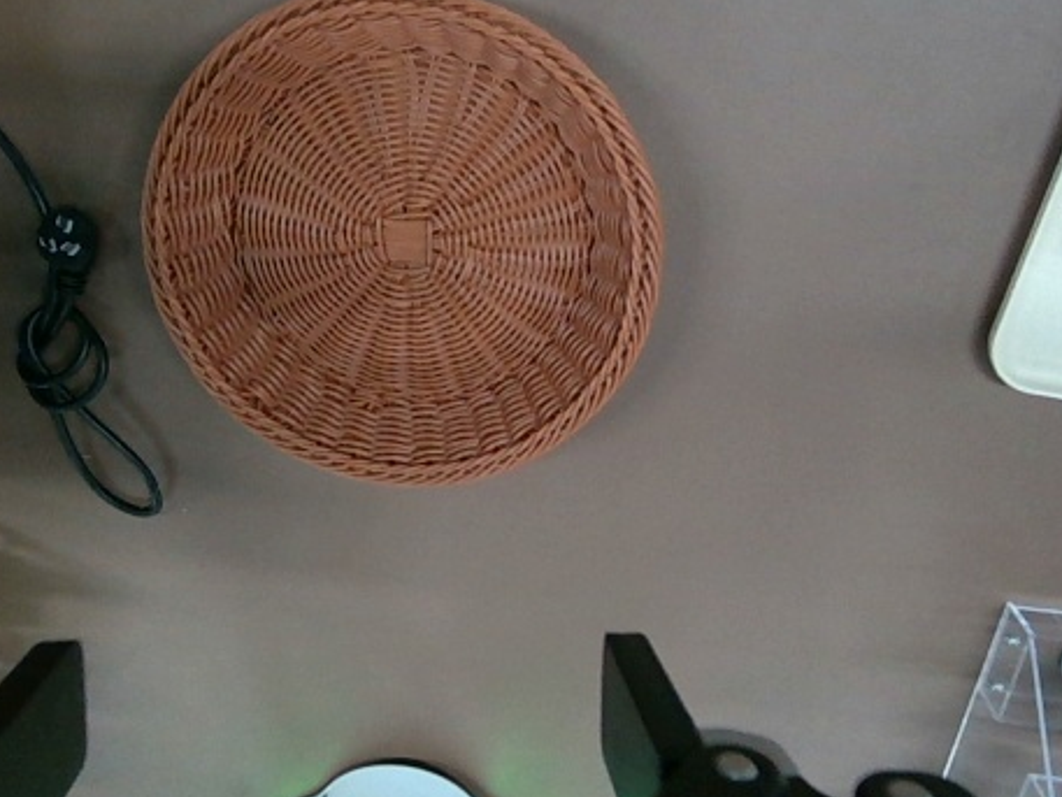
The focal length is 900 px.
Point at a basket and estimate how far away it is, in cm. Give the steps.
Location: (403, 224)
Endpoints: (145, 234), (661, 234)
Apparent size = 661 - 145 = 516 px
Real size: about 28.9 cm
Distance from the camera = focal length * real size / apparent size = 900 * 28.9 / 516 = 50.4 cm
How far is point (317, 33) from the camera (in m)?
0.48
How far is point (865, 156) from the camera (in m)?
0.51
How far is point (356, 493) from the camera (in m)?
0.63
